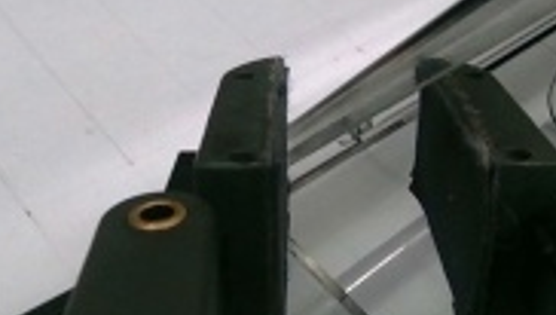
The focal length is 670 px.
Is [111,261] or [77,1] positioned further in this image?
[77,1]

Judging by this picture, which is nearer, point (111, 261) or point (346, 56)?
point (111, 261)

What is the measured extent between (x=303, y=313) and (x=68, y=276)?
0.066 metres

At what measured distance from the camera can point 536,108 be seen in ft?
0.706

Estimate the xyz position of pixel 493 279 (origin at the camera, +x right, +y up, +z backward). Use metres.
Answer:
(0.022, -0.012, -0.065)

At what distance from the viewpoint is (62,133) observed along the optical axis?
0.198m

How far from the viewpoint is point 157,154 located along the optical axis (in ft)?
0.643

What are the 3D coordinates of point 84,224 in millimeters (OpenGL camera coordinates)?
(-51, -18, -179)

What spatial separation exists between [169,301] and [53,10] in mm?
192

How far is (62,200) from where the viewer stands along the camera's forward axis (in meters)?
0.183

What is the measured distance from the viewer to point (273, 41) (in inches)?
9.15

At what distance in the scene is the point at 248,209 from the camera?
0.271ft

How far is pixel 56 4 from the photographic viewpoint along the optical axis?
0.235 m

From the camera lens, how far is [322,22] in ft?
0.792

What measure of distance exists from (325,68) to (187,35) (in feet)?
0.160

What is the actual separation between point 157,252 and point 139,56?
6.28 inches

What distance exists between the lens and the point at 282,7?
24.6cm

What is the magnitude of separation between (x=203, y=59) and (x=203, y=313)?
168 millimetres

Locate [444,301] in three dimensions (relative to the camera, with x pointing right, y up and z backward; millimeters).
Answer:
(43, -37, -170)

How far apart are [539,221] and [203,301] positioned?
34mm
